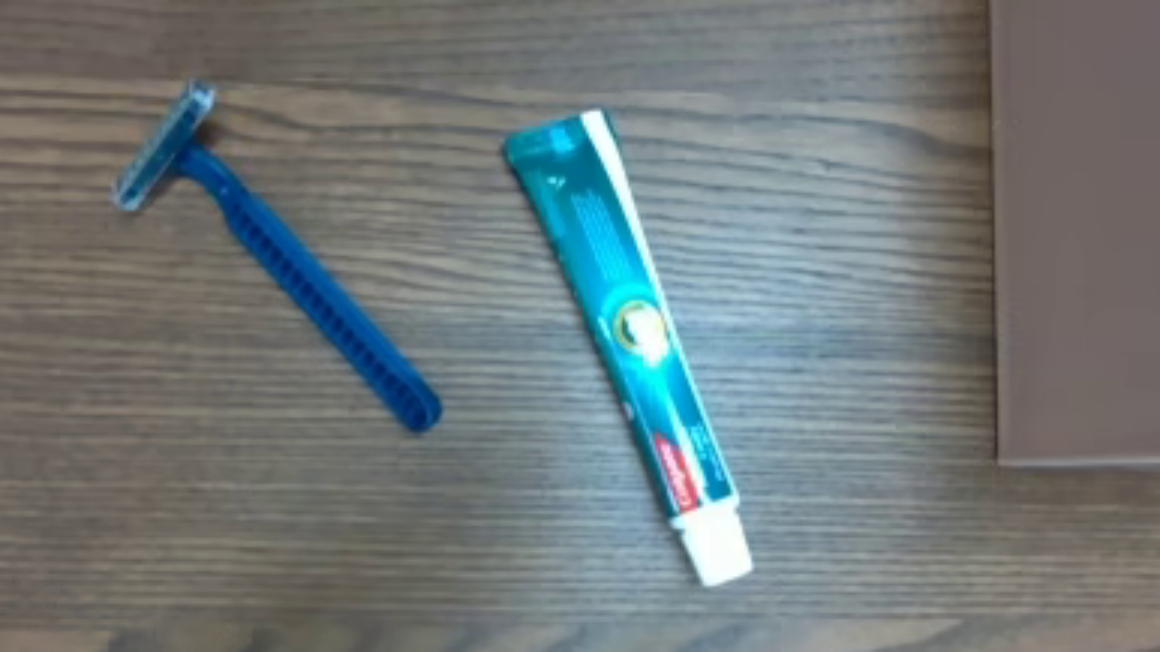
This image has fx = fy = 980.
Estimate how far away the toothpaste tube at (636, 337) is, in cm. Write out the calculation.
Real size ≈ 14.5 cm
Opposite edges: (551, 124), (733, 579)
Size in pixels = √((733 − 551)² + (579 − 124)²) = 490 px
Depth = focal length × real size ÷ size in pixels = 980 × 14.5 ÷ 490 = 29.0 cm
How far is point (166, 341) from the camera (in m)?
0.282
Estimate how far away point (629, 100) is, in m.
0.300
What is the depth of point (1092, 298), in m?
0.264
